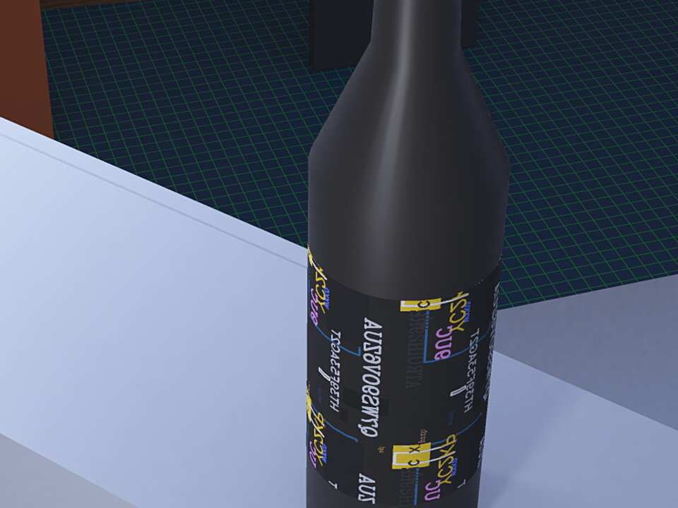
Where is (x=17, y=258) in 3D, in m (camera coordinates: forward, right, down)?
(0.878, -0.168, 0.002)

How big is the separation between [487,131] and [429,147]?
0.092ft

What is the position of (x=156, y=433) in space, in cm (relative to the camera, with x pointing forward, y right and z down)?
(77.8, -8.5, 8.3)

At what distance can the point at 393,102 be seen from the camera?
1.935 feet

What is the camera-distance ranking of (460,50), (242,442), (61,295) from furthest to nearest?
(61,295)
(242,442)
(460,50)

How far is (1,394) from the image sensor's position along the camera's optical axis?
79.7 centimetres

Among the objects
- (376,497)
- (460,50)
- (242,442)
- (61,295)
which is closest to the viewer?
(460,50)

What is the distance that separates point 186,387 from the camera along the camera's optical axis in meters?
0.803

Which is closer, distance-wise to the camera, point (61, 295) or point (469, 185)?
point (469, 185)

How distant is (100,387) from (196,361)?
4.9 cm

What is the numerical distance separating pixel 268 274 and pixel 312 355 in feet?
0.666

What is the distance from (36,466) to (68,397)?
0.039 m

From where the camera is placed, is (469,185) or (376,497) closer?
(469,185)

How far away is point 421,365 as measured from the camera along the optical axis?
2.108 ft

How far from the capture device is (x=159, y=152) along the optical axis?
133.71 inches

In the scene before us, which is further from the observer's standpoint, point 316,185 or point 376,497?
point 376,497

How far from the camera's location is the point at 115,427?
780mm

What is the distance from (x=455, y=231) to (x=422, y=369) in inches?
2.58

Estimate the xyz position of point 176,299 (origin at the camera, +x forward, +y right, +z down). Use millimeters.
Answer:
(854, -83, 23)

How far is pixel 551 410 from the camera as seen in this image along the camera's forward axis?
79.4 centimetres

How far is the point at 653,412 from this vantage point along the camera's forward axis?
5.063 ft

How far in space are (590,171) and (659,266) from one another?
12.54 inches

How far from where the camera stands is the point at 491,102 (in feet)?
11.687
